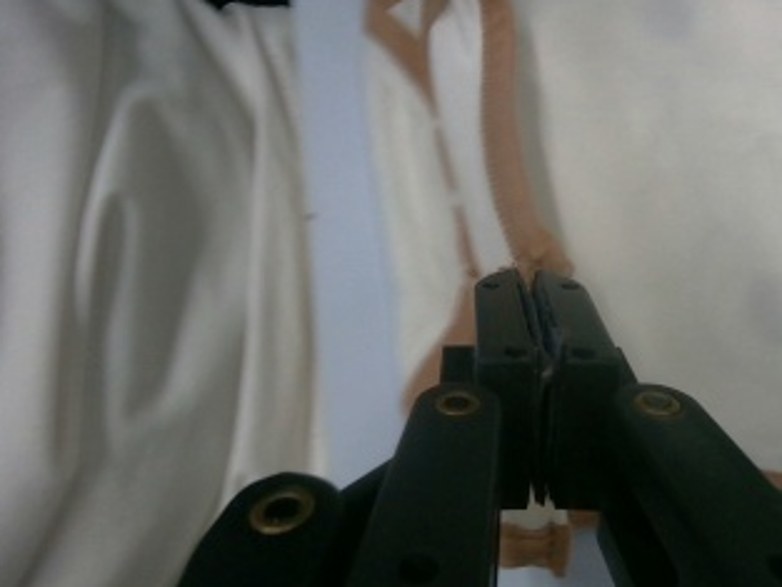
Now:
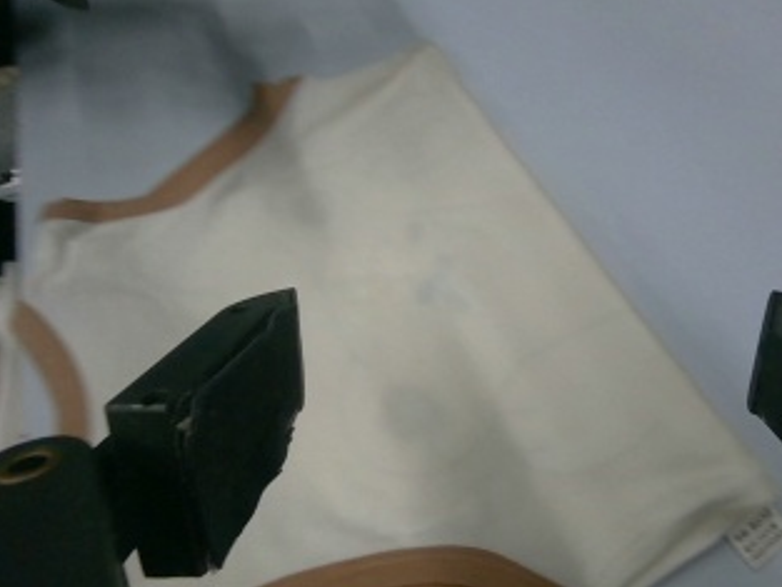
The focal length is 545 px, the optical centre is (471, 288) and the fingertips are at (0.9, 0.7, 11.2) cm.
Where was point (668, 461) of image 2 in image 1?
out of view
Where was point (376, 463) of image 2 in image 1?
[736, 362]
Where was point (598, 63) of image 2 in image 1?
out of view
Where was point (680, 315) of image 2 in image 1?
out of view
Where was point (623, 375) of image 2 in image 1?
out of view
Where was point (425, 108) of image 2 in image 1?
out of view
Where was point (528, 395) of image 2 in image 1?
out of view
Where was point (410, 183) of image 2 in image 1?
out of view
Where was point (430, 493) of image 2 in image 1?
out of view
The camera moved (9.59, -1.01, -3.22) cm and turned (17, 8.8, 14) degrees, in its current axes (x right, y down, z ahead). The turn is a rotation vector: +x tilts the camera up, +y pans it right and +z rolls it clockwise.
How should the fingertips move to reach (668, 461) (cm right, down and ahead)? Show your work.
Match in image 1: out of view, so can't triangulate
Depth by eye ≈ 18.7 cm
Right of the camera = (x - centre x) * depth / focal length = (668 - 471) * 18.7 / 545 = 6.8 cm
Down from the camera = (y - centre y) * depth / focal length = (461 - 288) * 18.7 / 545 = 5.9 cm
Offset = (right, down, depth) - fingertips = (6.8, 5.9, 18.7) - (0.9, 0.7, 11.2) = (5.9, 5.2, 7.5) cm
Would closing now pinch that exact spot? no
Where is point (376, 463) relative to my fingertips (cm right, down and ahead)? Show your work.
Match in image 1: (736, 362)
Lens distortion: small
With the camera's turn undone = (736, 362) rotated by (-17, -8.8, -14) degrees = (683, 467)
Shift in x = 683 - 376 = 307 px
Pixels from centre = 683 - 471 = 212 px
Depth = (focal length * move right - pixels from centre * move ahead) / shift = (545 * 9.59 - 212 * (-3.22)) / 307 = (5226.55 - (-682.64)) / 307 = 5909.19 / 307 = 19.2 cm
Right of the camera = (x - centre x) * depth / focal length = (376 - 471) * 19.2 / 545 = -3.3 cm
Down from the camera = (y - centre y) * depth / focal length = (463 - 288) * 19.2 / 545 = 6.2 cm
Offset = (right, down, depth) - fingertips = (-3.3, 6.2, 19.2) - (0.9, 0.7, 11.2) = (-4.2, 5.5, 8.0) cm
Would closing now pinch that exact spot? no
